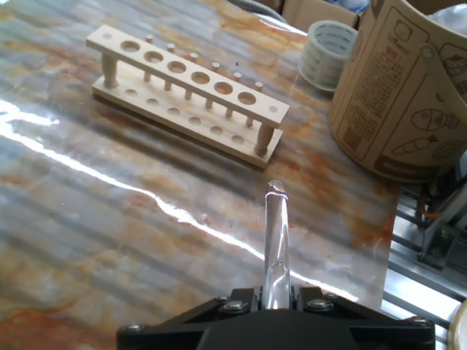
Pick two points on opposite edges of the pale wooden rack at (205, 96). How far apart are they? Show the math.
Actual size ≈ 23.3 cm
Opposite edges: (102, 55), (281, 133)
Apparent size = √((281 − 102)² + (133 − 55)²) = 195 px
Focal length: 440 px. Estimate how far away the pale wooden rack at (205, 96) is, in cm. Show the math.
Depth = focal length × actual size / apparent size = 440 × 23.3 / 195 = 52.6 cm
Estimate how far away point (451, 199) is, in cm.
50.3
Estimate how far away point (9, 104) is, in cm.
51.0
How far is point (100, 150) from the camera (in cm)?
50.1
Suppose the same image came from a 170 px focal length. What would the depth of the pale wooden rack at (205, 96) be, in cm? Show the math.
Depth = focal length × actual size / apparent size = 170 × 23.3 / 195 = 20.3 cm
